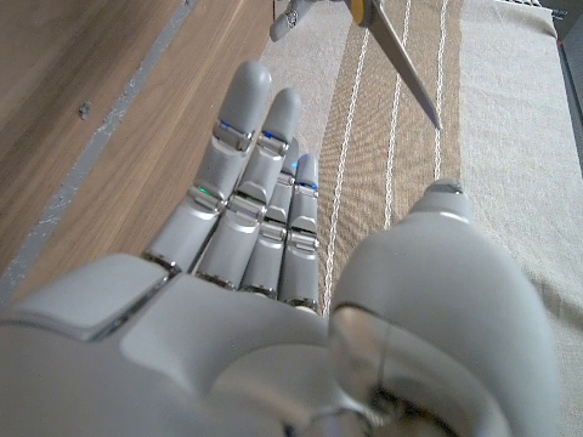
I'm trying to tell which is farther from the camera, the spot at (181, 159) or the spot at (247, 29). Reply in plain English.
It would be the spot at (247, 29).
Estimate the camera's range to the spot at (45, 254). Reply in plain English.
Roughly 266 mm.
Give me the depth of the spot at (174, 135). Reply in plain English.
Estimated at 442 mm.
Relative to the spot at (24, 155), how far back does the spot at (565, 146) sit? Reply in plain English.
Roughly 417 mm.
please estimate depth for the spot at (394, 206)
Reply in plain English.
I'd estimate 571 mm.
